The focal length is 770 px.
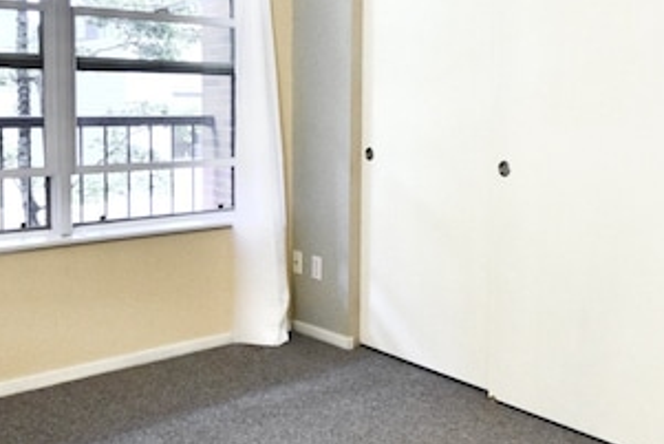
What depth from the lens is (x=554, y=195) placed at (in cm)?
284

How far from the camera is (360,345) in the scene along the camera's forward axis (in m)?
3.79

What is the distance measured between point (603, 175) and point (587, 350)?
2.05 feet

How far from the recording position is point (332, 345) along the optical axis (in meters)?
3.82

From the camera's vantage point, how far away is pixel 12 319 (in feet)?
10.2

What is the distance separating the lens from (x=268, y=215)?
3.69 meters

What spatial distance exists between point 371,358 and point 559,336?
3.29ft

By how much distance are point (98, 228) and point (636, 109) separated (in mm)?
2242

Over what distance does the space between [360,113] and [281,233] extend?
0.70 metres

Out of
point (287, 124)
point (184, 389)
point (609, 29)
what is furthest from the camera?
point (287, 124)

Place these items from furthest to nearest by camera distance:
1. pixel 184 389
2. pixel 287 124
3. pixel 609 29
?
1. pixel 287 124
2. pixel 184 389
3. pixel 609 29

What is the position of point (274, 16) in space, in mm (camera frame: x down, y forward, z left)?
(-1032, 3771, 290)

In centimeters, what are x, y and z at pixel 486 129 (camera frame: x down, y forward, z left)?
(-38, 311, -62)

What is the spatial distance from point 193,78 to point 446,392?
71.9 inches

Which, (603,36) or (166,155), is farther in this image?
(166,155)

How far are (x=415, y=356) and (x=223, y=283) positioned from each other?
3.23 ft

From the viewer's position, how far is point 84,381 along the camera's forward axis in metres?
3.29

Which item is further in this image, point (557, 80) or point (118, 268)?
point (118, 268)

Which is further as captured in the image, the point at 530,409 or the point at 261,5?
the point at 261,5

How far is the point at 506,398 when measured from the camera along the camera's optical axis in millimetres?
3103

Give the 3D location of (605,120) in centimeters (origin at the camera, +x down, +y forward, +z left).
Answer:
(-35, 266, -94)

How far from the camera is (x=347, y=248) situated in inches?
146

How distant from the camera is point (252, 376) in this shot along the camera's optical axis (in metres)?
3.38
